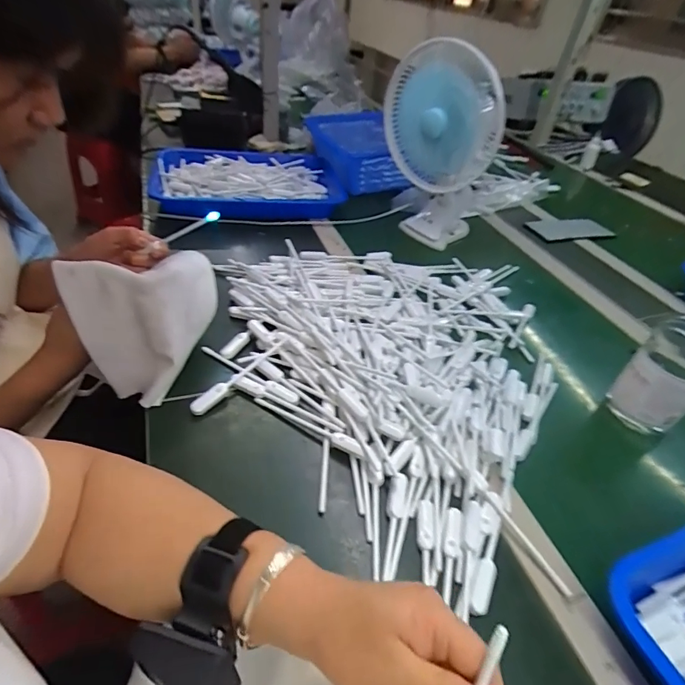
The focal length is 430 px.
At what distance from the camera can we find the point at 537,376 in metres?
0.555

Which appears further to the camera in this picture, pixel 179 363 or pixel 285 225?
pixel 285 225

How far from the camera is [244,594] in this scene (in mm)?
258

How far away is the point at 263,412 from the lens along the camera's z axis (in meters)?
0.470

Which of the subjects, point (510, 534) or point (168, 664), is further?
point (510, 534)

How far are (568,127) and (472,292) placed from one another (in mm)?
1239

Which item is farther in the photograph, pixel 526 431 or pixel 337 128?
pixel 337 128

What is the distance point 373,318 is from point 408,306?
0.238ft

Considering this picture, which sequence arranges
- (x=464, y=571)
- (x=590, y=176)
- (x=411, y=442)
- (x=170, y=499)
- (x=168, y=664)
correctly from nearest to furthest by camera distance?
(x=168, y=664), (x=170, y=499), (x=464, y=571), (x=411, y=442), (x=590, y=176)

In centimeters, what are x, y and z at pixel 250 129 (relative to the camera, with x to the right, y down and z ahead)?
(-25.8, -59.8, 120.0)

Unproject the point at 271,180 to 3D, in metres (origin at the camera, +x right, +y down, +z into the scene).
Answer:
(-0.145, -0.329, 0.872)

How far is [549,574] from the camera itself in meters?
0.364

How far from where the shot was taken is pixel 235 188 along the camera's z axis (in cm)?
84.9

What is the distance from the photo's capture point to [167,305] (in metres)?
0.425

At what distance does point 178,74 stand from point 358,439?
6.200 feet

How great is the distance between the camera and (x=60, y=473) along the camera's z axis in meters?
0.313

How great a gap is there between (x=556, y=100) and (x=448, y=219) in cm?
85.5

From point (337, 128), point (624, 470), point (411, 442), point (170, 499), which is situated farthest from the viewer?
point (337, 128)

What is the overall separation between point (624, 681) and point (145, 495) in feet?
1.254

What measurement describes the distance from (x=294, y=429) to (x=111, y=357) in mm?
204

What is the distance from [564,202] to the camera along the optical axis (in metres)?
1.372

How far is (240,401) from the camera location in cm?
47.3

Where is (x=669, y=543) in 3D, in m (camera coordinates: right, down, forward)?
(0.273, 0.168, 0.357)
